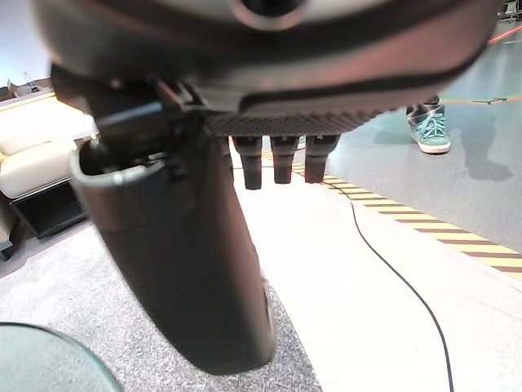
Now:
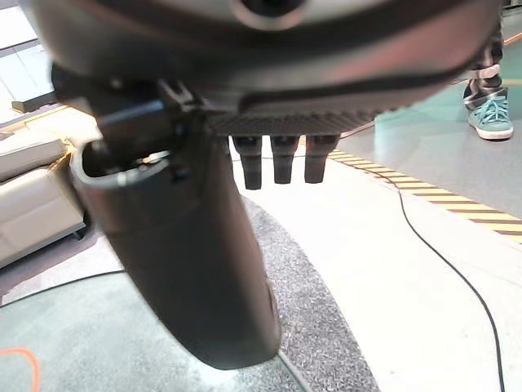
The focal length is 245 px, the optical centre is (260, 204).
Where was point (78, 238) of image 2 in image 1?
[4, 259]
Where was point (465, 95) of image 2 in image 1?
[407, 112]
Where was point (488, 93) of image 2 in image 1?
[427, 110]
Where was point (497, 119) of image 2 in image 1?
[435, 134]
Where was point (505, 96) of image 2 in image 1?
[442, 113]
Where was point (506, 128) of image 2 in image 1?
[445, 143]
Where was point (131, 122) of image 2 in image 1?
on the gripper
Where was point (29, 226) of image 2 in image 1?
out of view
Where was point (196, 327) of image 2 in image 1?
on the gripper
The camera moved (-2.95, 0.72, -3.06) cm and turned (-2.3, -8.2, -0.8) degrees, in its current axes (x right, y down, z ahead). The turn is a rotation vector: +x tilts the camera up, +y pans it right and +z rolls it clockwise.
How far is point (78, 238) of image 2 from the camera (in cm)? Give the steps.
Same point in image 1: (4, 259)
Lens distortion: small
With the camera's turn undone = (4, 259) rotated by (2.3, 8.2, 0.8) degrees = (69, 240)
Shift in x = 69 - 78 = -9 px, too small to triangulate
Depth by eye: about 114.2 cm
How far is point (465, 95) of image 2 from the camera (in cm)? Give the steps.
Same point in image 1: (407, 112)
Lens distortion: small
With the camera's turn undone = (407, 112) rotated by (2.3, 8.2, 0.8) degrees = (464, 93)
Shift in y = 93 - 95 = -2 px, too small to triangulate
Depth by eye: about 93.7 cm
